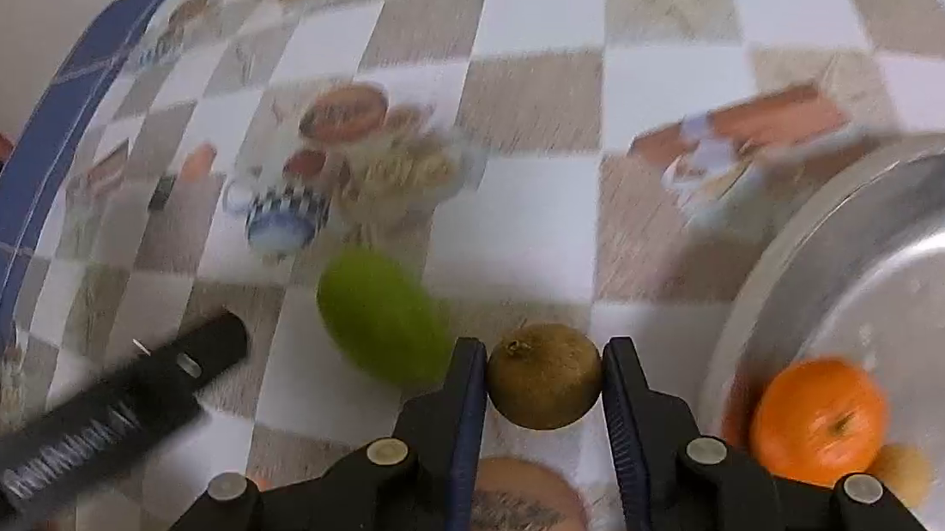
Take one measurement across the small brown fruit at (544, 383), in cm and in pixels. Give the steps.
Actual span: about 2.5 cm
Opposite edges: (544, 322), (544, 431)
Span in pixels = 431 - 322 = 109 px
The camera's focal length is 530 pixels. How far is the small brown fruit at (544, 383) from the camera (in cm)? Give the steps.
Distance = focal length * actual span / span in pixels = 530 * 2.5 / 109 = 12.2 cm
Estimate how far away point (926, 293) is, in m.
0.15
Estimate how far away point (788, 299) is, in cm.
14.3
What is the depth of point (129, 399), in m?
0.09
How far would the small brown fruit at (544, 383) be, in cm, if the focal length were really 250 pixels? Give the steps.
Distance = focal length * actual span / span in pixels = 250 * 2.5 / 109 = 5.7 cm
